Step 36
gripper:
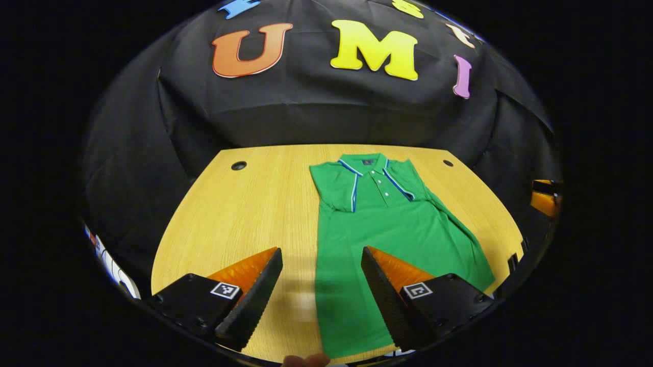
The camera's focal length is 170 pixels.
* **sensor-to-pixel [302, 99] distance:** 47.3 centimetres
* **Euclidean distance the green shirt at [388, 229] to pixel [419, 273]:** 21.9 centimetres
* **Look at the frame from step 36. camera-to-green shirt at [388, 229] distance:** 29.4 centimetres
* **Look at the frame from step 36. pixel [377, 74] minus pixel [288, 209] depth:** 8.3 centimetres
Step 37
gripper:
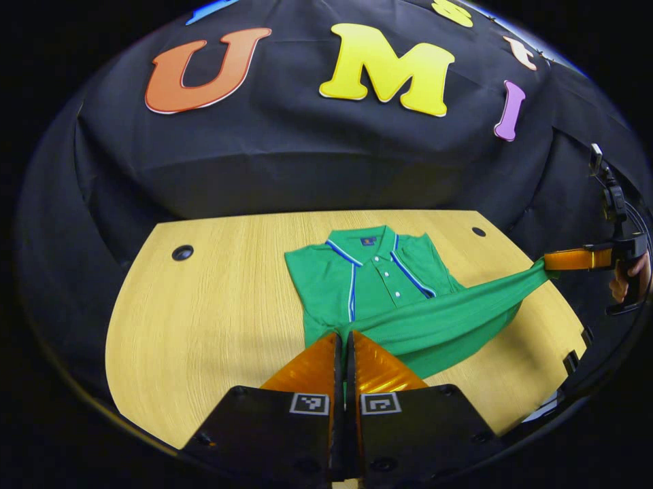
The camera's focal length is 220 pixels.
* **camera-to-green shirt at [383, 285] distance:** 37.4 centimetres
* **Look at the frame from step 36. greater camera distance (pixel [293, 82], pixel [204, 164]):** Pixel [204, 164]
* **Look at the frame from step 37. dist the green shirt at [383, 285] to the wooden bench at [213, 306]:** 30.1 centimetres
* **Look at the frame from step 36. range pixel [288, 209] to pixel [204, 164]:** 54.5 centimetres
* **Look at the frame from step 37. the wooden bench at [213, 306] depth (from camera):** 31.3 centimetres
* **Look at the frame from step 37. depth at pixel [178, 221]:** 50.0 centimetres
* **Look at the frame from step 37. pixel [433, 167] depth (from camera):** 52.9 centimetres
